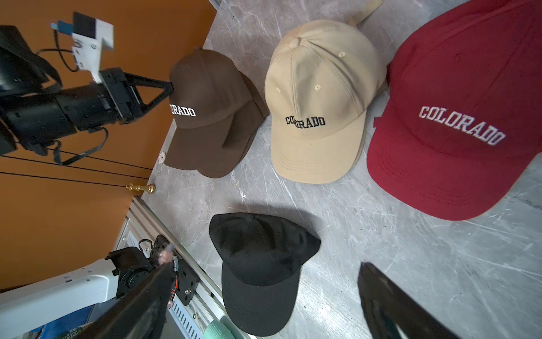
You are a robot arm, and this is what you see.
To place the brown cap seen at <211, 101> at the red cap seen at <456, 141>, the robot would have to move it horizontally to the right in the image.
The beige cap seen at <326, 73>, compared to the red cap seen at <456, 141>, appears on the left side in the image.
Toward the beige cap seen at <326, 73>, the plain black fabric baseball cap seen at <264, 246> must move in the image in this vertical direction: up.
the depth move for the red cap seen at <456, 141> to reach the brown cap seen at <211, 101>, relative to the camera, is farther
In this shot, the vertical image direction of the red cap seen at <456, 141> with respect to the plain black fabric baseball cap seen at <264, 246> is up.
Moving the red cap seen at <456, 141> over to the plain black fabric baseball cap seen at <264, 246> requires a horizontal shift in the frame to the left.
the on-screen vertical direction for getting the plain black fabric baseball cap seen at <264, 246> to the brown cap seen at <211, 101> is up
